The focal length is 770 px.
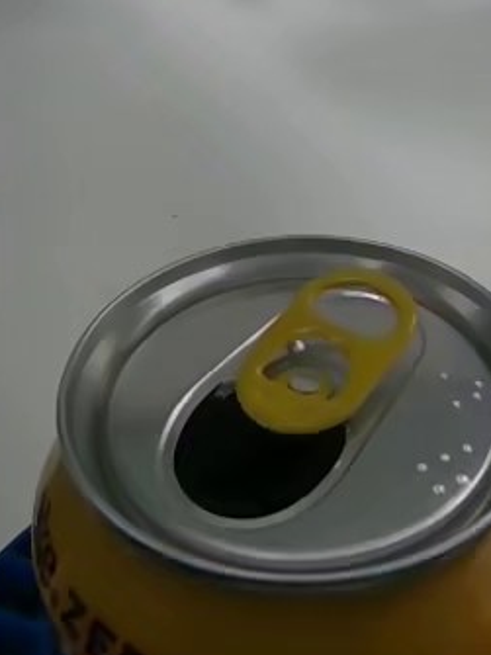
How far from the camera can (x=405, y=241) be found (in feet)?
1.076

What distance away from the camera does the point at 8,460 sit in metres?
0.244

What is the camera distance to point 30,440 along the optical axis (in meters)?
0.250

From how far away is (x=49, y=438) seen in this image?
0.251 metres

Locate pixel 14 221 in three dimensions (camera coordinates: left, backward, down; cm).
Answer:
(10.3, -35.3, -4.8)

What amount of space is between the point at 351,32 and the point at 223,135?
0.648 ft

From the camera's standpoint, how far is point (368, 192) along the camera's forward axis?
363 mm

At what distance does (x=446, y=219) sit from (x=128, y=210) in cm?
14.6

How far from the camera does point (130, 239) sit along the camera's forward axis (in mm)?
337

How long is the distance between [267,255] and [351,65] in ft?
1.373

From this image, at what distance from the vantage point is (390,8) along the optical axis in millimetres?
590

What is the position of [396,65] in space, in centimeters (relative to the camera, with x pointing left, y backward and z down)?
(-10.0, -49.3, -17.5)

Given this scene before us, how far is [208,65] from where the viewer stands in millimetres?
496

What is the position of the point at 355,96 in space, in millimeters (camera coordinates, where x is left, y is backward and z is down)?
(-66, -452, -140)

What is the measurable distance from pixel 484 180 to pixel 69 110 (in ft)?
0.789

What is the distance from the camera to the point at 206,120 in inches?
16.92

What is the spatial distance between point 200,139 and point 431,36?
0.232 metres

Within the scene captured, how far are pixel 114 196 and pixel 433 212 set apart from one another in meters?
0.150
